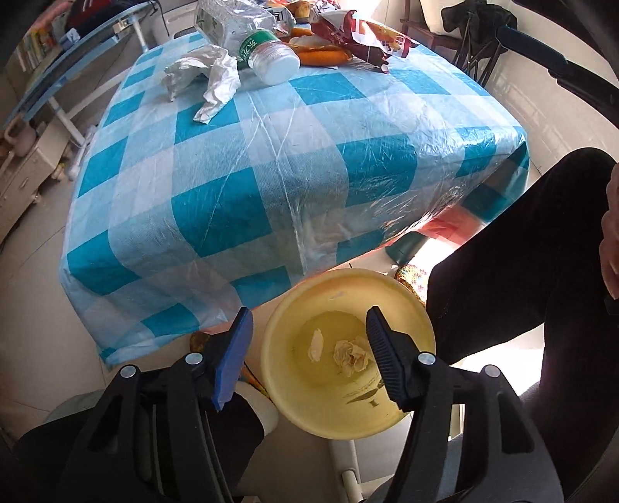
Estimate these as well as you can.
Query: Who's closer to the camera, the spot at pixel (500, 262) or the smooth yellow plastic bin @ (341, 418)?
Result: the spot at pixel (500, 262)
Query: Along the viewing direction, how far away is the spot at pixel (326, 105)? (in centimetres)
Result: 16.4 centimetres
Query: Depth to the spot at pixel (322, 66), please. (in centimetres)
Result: 19.7 centimetres
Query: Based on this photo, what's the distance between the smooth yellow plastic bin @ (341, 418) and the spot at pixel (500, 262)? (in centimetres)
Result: 30.0 centimetres
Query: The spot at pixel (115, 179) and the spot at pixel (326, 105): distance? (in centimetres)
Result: 18.2 centimetres
